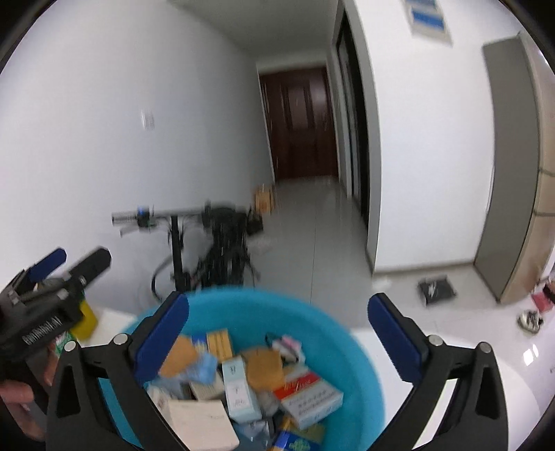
> For this image, determine the depth of the blue plastic basin near (333, 330). I need it in metres.
That's 0.219 m.
> I'm trying to tell which is farther from the camera, pixel (419, 90) or pixel (350, 381).
I think pixel (419, 90).
> Which is farther away in this picture, pixel (188, 61) or pixel (257, 108)?
Pixel (257, 108) is further.
> is pixel (271, 392) nearer to camera compared to pixel (101, 210)
(yes/no)
Yes.
> How far apart, point to point, are pixel (101, 210) and the blue plastic basin near (333, 330), in metres?
roughly 0.978 m
> How far from the camera would you say pixel (204, 268) is, in metres?
1.033 m.
